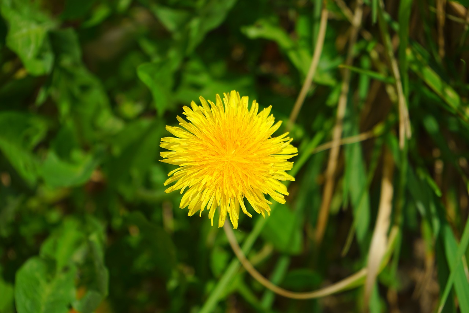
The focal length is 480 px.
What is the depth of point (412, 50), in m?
0.175
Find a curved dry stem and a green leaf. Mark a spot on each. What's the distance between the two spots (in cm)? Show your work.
Curved dry stem: pixel (309, 294), depth ≈ 17.5 cm
Green leaf: pixel (297, 49), depth ≈ 18.7 cm
Offset across the image ≈ 9.1 cm
Depth offset = 18.7 − 17.5 = 1.2 cm
Distance = √(offset across the image² + depth offset²) = √(9.1² + 1.2²) = 9.2 cm
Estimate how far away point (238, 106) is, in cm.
14.3
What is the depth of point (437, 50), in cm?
18.2
